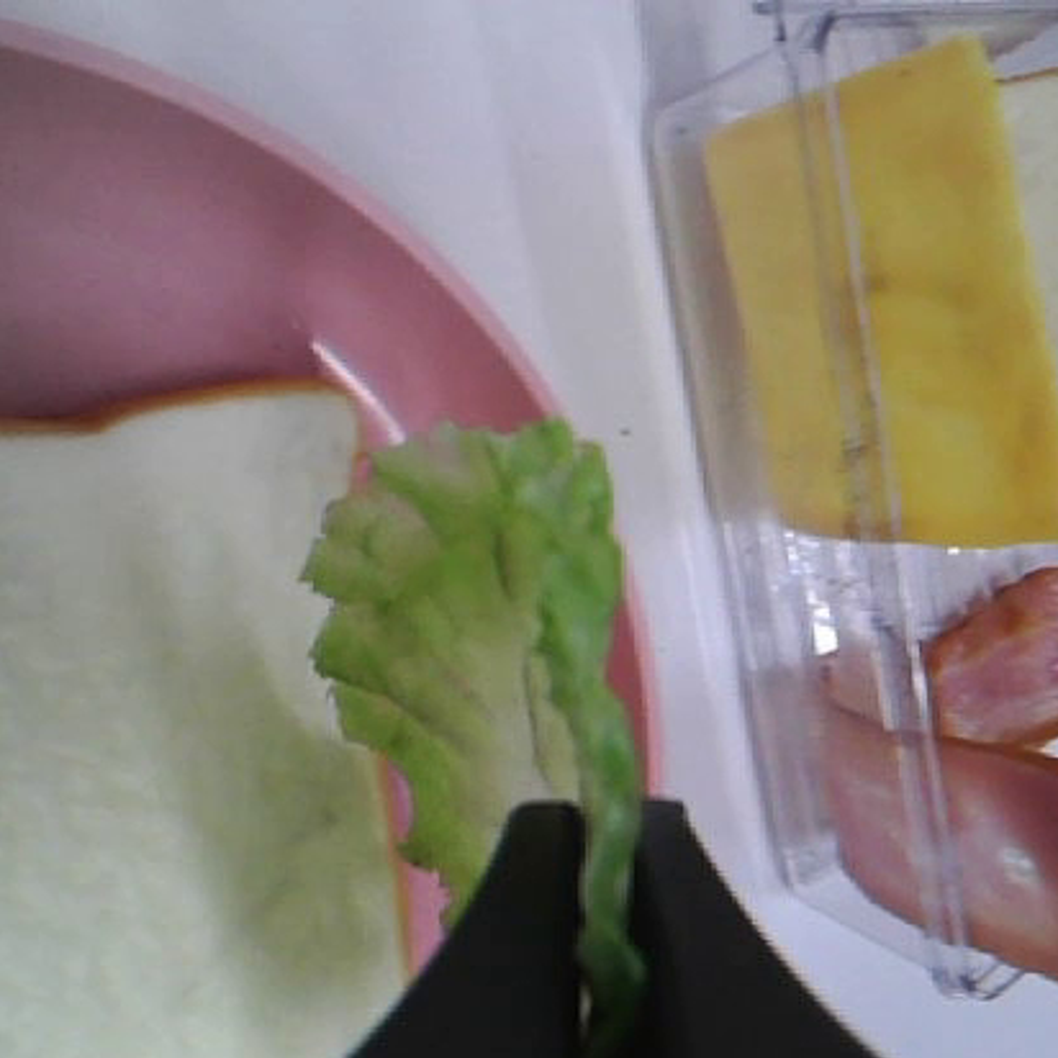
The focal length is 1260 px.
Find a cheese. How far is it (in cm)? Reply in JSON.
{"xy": [956, 404], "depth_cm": 21.3}
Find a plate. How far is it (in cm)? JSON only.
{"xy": [32, 229], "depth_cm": 17.3}
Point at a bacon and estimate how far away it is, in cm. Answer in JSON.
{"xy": [1051, 841], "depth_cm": 22.0}
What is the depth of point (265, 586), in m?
0.182
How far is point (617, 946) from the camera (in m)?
0.095
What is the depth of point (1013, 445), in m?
0.208
